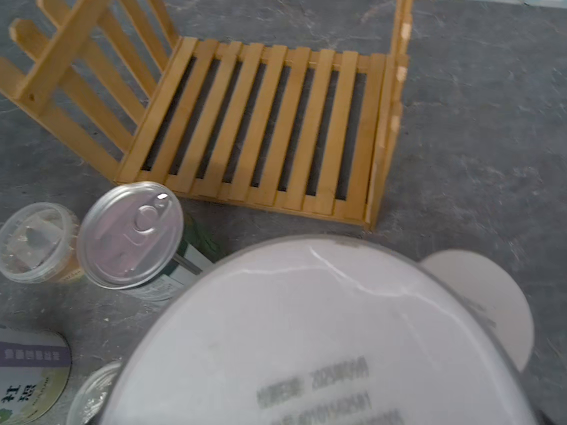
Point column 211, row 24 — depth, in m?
Around 0.498 m.
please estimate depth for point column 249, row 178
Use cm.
I'd estimate 36.9 cm.
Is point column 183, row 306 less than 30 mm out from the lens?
no
